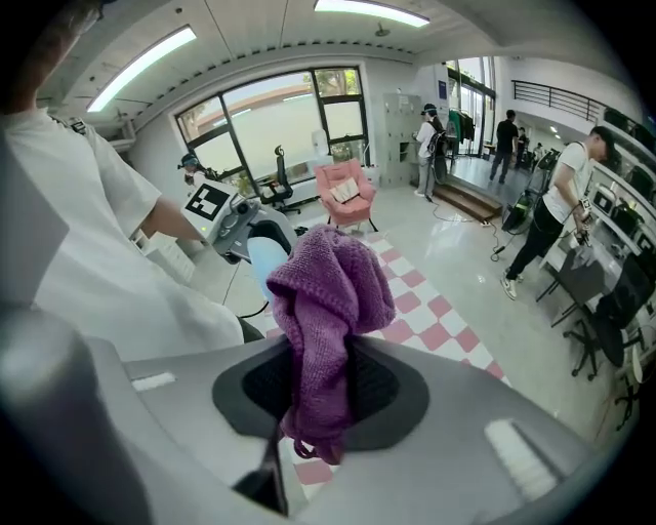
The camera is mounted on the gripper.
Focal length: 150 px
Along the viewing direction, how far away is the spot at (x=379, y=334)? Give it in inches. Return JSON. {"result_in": 16.7}
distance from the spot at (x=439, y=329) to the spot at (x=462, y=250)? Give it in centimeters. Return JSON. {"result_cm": 178.7}
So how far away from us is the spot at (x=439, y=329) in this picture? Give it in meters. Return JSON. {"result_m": 0.383}
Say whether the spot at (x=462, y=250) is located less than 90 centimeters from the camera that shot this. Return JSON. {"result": false}
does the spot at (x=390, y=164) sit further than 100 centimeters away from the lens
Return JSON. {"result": true}
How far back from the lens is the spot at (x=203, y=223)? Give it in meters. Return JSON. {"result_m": 0.182}
